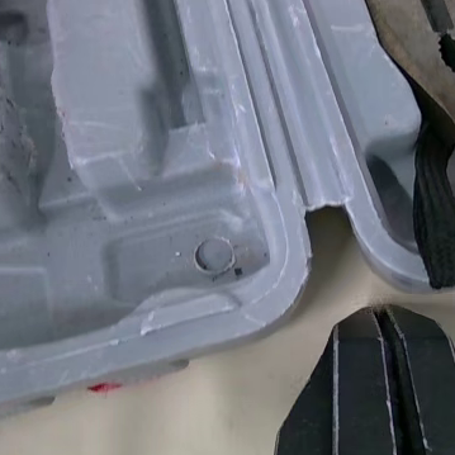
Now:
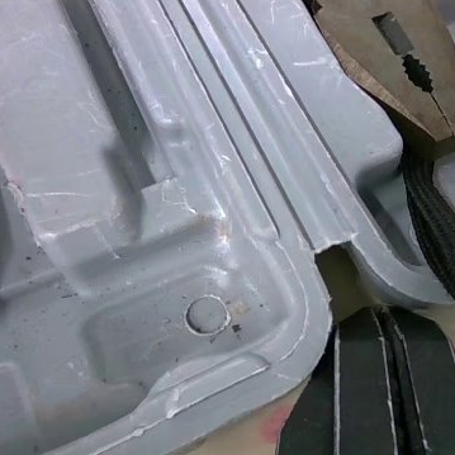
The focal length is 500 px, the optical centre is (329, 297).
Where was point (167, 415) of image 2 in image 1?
[141, 332]
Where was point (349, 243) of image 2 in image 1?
[344, 207]
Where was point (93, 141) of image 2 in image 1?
[132, 80]
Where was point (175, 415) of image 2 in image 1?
[147, 333]
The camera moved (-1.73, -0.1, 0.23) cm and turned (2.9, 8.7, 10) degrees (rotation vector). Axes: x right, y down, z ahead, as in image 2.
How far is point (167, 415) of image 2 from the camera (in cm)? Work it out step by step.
Match in image 1: (141, 332)
Lens distortion: small
Corrected for the turn = (141, 332) rotated by (-2.9, -8.7, -10) degrees = (59, 403)
Disparity in x = 59 - 167 = -108 px
Pixels from centre = 59 - 329 = -270 px
Depth = (focal length * move right - pixels from centre * move ahead) / disparity = (500 * (-1.73) - (-270) * 0.23) / (-108) = (-865 - (-62.1)) / (-108) = -802.9 / (-108) = 7.4 cm
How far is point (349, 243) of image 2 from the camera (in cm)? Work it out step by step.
Match in image 1: (344, 207)
Lens distortion: small
Corrected for the turn = (344, 207) rotated by (-2.9, -8.7, -10) degrees = (255, 238)
Disparity in x = 255 - 349 = -94 px
Pixels from centre = 255 - 329 = -74 px
Depth = (focal length * move right - pixels from centre * move ahead) / disparity = (500 * (-1.73) - (-74) * 0.23) / (-94) = (-865 - (-17.02)) / (-94) = -847.98 / (-94) = 9.0 cm
